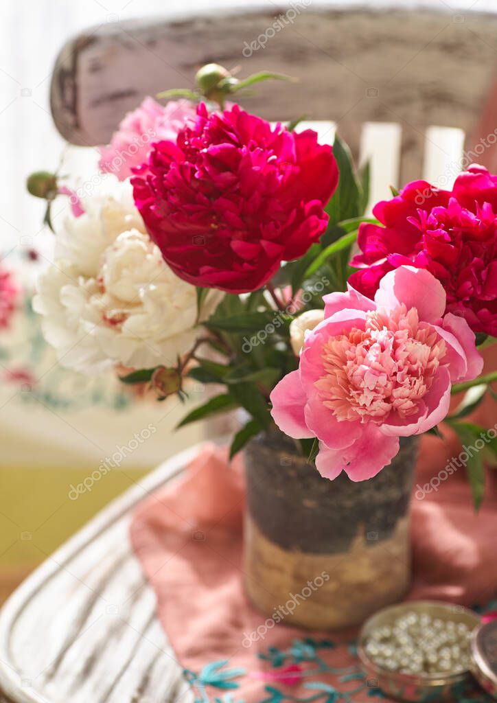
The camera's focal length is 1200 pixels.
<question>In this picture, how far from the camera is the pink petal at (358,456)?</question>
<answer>Looking through the camera, the pink petal at (358,456) is about 667 millimeters away.</answer>
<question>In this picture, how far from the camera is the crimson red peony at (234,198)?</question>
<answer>Looking through the camera, the crimson red peony at (234,198) is about 704 millimeters away.</answer>
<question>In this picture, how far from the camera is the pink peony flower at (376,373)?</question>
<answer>Looking through the camera, the pink peony flower at (376,373) is about 646 millimeters away.</answer>
